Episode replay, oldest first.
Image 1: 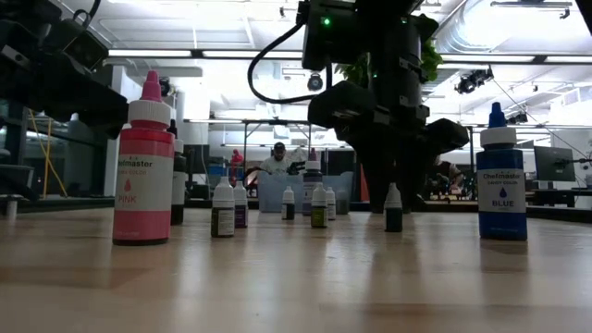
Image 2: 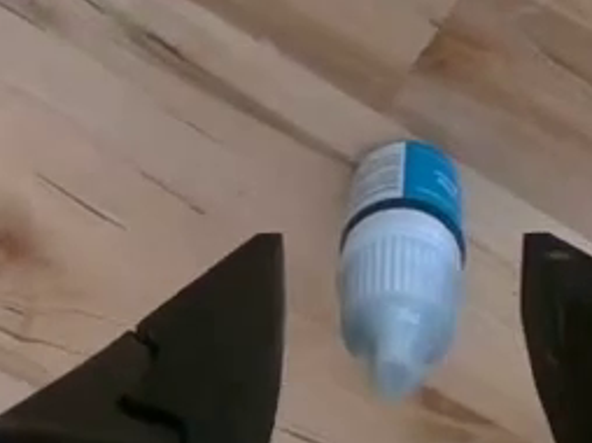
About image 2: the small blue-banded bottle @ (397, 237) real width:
1.7 centimetres
